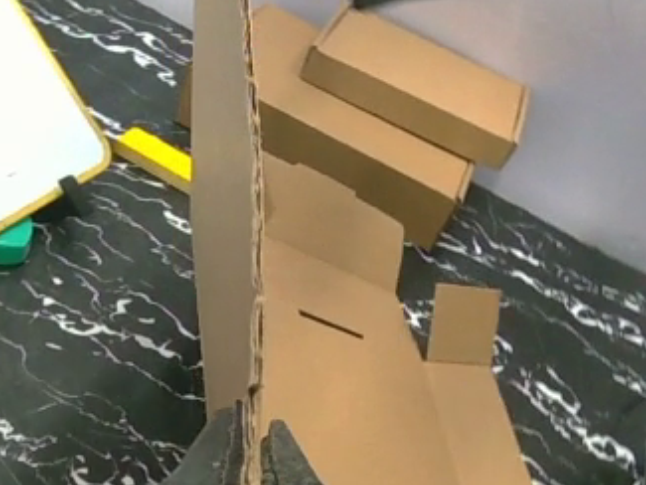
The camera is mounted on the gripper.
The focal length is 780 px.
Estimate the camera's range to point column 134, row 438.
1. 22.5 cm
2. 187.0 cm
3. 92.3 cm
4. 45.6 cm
4
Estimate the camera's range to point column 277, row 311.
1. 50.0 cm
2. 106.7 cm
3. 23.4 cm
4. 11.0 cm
1
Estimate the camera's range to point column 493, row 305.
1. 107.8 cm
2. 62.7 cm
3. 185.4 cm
2
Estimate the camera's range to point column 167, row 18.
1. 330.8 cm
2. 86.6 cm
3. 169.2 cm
2
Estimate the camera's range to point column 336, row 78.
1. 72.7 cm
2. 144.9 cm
1
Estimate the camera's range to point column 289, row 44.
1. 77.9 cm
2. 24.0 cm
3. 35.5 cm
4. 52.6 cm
1
